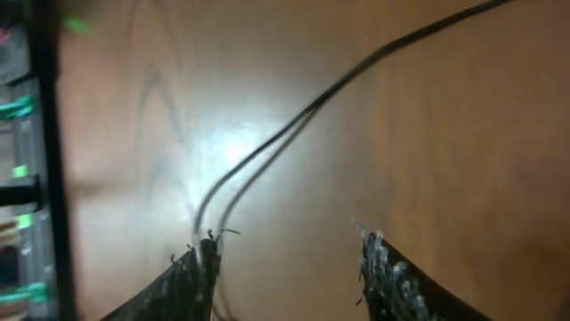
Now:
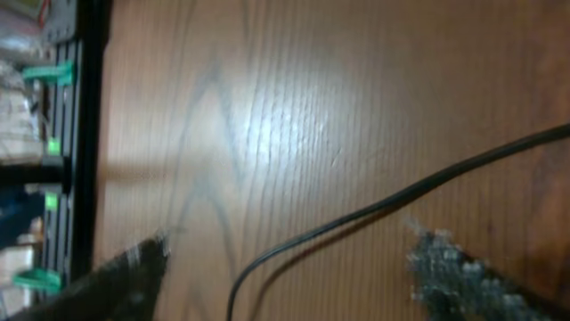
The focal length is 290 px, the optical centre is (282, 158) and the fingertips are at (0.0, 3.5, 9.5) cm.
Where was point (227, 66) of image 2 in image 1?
[163, 71]
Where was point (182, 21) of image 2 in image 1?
[121, 48]
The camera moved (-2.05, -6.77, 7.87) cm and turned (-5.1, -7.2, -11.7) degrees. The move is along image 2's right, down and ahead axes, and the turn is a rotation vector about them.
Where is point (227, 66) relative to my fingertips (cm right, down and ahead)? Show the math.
Same point in image 1: (163, 71)
Lens distortion: small
With the camera's turn undone = (163, 71) rotated by (5.1, 7.2, 11.7) degrees = (222, 27)
Parallax in y = 27 - 66 = -39 px
Pixels from centre = 27 - 158 = -131 px
Depth = (focal length * move down - pixels from centre * move ahead) / parallax = (290 * (-6.77) - (-131) * 7.87) / (-39) = (-1963.3 - (-1030.97)) / (-39) = -932.33 / (-39) = 23.9 cm
Right of the camera = (x - centre x) * depth / focal length = (227 - 282) * 23.9 / 290 = -4.5 cm
Down from the camera = (y - centre y) * depth / focal length = (66 - 158) * 23.9 / 290 = -7.6 cm
From the fingertips = (right, down, depth) - fingertips = (-4.5, -7.6, 23.9) - (0.0, 3.5, 9.5) = (-4.5, -11.1, 14.4) cm
Between the fingers? no
